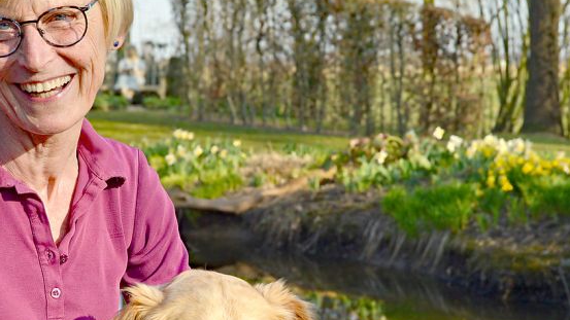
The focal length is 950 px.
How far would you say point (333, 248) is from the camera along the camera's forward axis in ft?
30.6

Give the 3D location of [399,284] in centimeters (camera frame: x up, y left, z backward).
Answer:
(-107, -98, -806)

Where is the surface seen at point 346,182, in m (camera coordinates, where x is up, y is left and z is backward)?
(-0.24, -0.64, -9.81)

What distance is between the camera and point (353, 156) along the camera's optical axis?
1067 centimetres

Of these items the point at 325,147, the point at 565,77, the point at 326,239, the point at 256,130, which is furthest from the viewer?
the point at 565,77

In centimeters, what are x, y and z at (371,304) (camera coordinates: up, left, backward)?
(-113, -68, -738)

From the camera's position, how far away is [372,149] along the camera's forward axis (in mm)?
10644

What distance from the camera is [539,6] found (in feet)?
55.0

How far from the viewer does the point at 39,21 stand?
241cm

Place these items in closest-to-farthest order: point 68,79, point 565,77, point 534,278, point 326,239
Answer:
1. point 68,79
2. point 534,278
3. point 326,239
4. point 565,77

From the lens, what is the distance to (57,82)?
2.47 m

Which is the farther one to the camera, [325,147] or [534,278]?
[325,147]

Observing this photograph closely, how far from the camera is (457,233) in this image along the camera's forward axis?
8.29m

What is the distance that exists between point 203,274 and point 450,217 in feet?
19.9

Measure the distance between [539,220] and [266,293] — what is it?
6.04m

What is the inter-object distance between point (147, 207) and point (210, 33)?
1380cm

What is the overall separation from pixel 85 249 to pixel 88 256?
0.07ft

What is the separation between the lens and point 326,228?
9.41 meters

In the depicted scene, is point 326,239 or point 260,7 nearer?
point 326,239

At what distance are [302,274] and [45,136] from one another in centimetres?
619

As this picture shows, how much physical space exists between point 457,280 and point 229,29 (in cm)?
908

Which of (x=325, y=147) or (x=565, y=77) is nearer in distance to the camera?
(x=325, y=147)

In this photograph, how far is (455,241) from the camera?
822 centimetres
